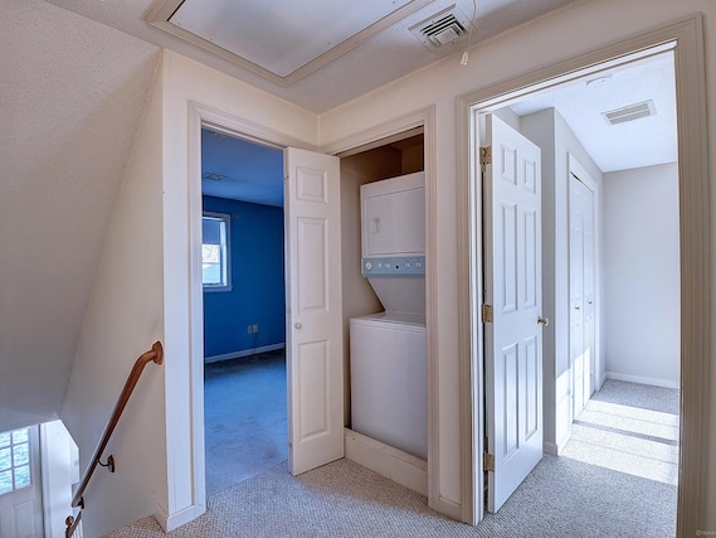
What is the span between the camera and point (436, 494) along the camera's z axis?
184 cm

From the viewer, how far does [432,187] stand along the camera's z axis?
6.07ft

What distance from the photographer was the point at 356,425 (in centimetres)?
251

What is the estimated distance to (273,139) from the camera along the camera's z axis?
7.14 ft

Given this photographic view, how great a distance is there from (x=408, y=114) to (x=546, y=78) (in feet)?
2.30

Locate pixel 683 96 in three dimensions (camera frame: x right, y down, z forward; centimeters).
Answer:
(111, -59, 119)

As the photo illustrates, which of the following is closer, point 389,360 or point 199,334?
point 199,334

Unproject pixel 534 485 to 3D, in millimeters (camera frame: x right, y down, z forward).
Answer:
(1040, 1277, 2057)

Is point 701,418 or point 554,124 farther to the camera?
point 554,124

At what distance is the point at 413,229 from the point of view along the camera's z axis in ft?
7.57

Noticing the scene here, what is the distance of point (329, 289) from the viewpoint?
236 cm

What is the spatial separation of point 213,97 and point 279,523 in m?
2.23

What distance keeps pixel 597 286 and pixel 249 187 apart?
14.2ft

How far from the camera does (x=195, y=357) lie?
1.78 meters

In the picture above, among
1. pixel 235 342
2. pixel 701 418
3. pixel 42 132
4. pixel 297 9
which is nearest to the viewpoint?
pixel 701 418

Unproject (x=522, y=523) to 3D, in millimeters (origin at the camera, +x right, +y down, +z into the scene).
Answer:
(819, 1262, 1731)

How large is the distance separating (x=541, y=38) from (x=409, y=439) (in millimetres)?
2217

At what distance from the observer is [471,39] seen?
1629 mm

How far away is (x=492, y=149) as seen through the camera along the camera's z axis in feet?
5.91

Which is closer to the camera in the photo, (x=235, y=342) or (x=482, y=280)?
(x=482, y=280)

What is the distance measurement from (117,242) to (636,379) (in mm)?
5190

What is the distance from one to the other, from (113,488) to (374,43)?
314 cm

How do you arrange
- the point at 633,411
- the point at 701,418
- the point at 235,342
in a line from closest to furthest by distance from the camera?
the point at 701,418 < the point at 633,411 < the point at 235,342
